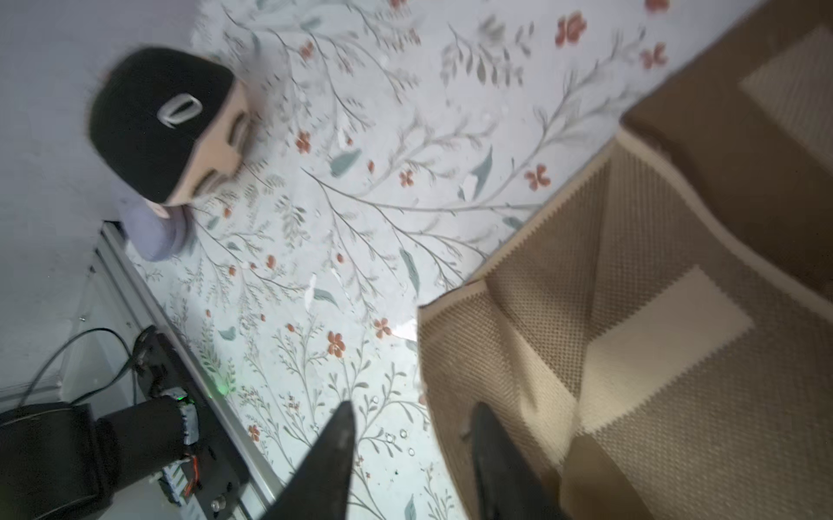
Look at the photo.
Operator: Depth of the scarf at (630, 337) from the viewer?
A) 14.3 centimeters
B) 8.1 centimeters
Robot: A
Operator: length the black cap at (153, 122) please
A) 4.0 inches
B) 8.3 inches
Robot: A
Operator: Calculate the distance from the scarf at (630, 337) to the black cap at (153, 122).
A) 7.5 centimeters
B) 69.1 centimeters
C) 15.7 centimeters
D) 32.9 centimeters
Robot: D
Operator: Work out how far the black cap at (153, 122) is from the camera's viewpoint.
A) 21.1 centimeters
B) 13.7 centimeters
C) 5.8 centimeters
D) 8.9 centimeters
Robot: A
